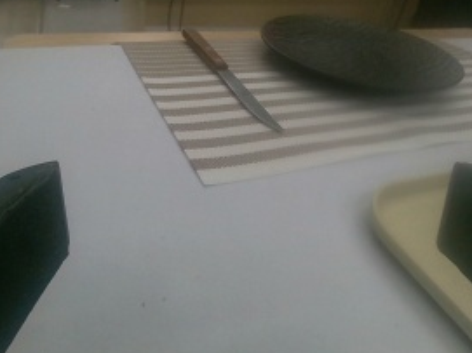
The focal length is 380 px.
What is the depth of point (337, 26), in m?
0.458
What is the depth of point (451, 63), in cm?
39.5
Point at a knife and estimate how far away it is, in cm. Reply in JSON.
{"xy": [232, 80], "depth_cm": 34.3}
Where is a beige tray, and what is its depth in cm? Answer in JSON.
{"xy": [418, 239], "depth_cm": 20.8}
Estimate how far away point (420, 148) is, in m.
0.286
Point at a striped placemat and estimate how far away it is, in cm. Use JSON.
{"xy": [330, 124], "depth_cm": 30.0}
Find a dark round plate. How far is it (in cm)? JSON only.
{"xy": [361, 53], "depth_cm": 42.0}
